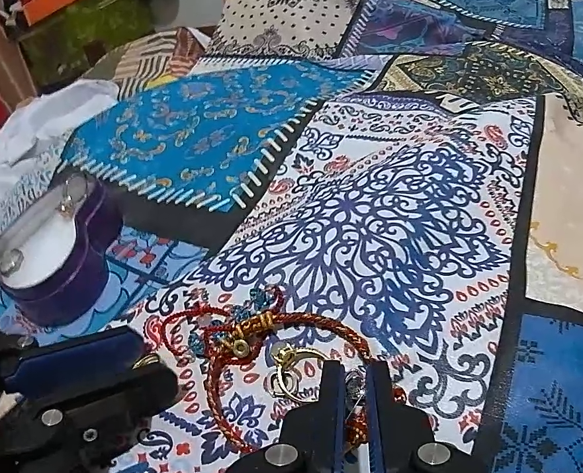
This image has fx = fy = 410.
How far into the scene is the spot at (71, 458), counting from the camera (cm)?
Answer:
9.2
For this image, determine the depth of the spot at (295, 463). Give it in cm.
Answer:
7.2
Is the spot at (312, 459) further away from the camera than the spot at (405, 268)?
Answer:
no
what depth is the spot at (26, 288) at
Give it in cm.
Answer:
19.3
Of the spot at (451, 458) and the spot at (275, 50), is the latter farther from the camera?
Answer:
yes
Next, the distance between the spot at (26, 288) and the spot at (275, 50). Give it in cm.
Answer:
46.6
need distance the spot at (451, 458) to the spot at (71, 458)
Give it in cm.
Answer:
10.2
